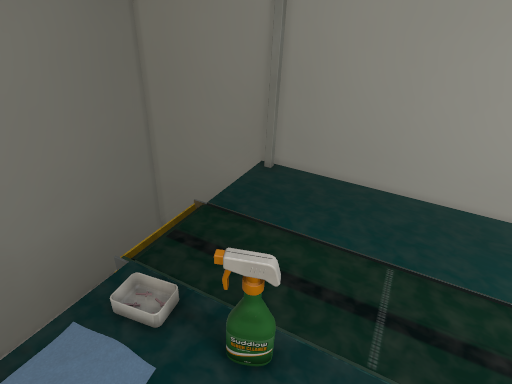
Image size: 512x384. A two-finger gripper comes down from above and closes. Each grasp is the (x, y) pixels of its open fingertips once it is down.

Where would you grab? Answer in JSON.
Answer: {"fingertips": [[100, 319], [146, 302]]}

